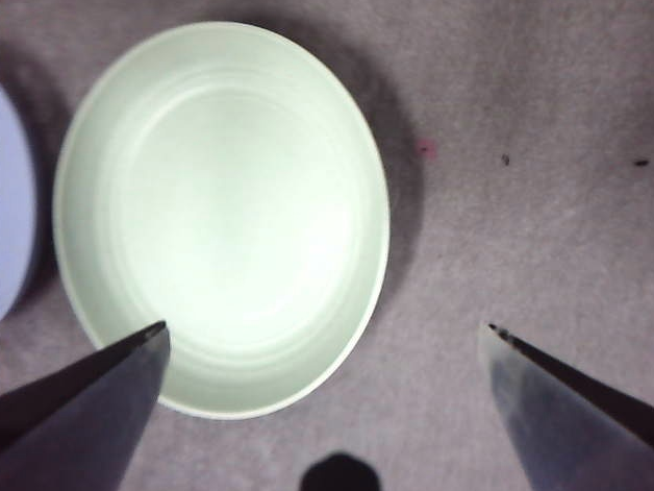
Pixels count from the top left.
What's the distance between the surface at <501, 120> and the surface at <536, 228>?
5.2 cm
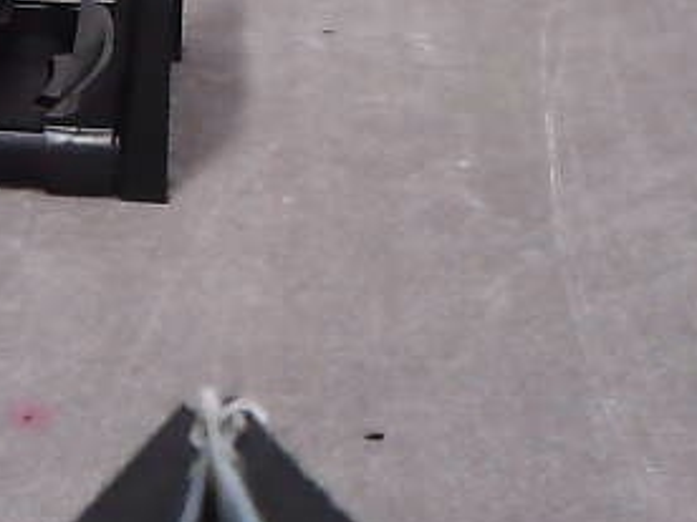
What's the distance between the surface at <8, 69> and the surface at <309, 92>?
11.7 cm
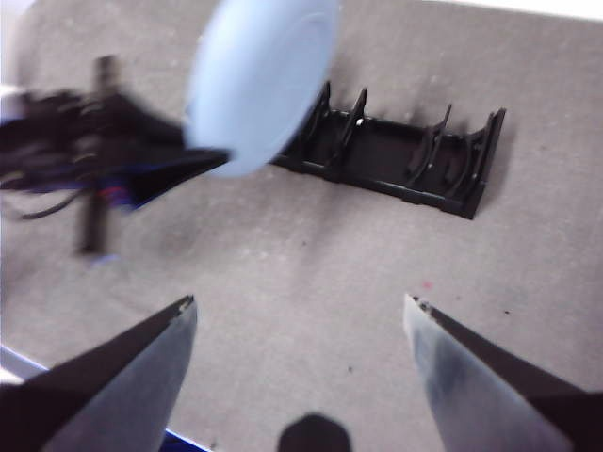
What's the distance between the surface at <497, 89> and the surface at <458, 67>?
7.3 cm
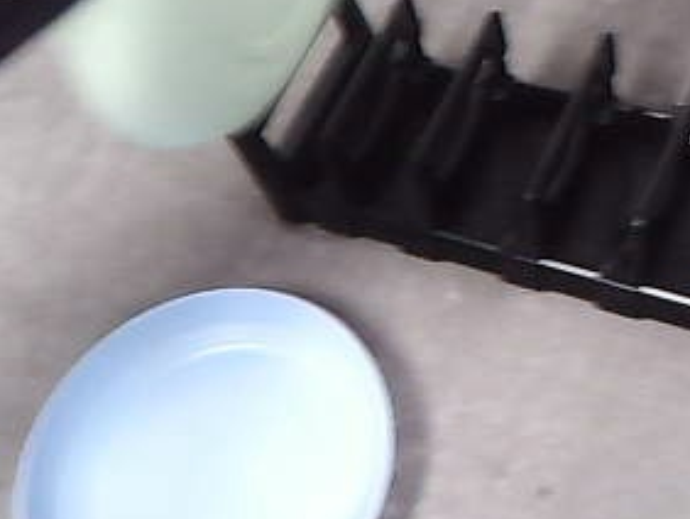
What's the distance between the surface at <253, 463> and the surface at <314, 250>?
13.1 cm
